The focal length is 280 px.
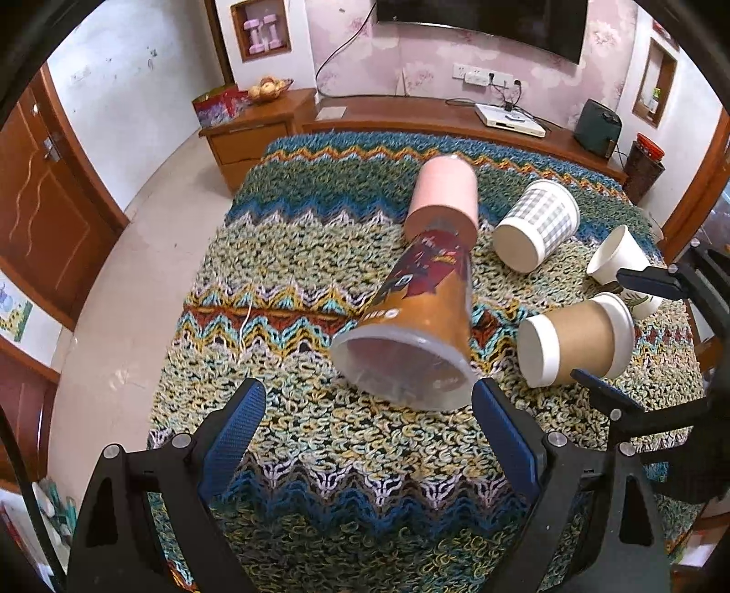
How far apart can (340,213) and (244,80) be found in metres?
1.50

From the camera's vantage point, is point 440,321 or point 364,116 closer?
point 440,321

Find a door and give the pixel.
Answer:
(41, 219)

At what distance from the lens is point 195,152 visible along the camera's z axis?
1.81m

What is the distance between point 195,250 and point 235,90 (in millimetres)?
825

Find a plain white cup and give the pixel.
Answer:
(624, 251)

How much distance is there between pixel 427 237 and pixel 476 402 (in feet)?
0.44

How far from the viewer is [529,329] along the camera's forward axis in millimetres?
178

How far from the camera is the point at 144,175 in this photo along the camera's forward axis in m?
1.53

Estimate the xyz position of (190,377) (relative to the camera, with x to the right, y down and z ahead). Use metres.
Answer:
(-0.161, 0.066, 0.213)

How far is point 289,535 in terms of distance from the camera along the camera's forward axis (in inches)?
5.83

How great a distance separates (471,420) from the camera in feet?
0.61

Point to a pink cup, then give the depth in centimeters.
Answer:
(445, 196), 21.6 centimeters

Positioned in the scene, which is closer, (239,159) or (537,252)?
(537,252)

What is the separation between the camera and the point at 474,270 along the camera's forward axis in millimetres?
252

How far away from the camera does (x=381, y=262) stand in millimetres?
262

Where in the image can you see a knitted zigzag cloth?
(297, 256)

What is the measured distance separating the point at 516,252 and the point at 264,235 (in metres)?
0.26

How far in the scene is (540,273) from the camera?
0.25 meters

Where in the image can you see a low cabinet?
(256, 132)

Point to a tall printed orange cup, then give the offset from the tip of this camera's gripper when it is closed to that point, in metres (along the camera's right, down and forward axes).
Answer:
(420,329), offset (0.027, -0.023, 0.006)

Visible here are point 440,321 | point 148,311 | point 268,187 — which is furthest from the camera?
point 148,311

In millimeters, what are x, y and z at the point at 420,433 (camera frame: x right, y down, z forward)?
(40, 93, 186)
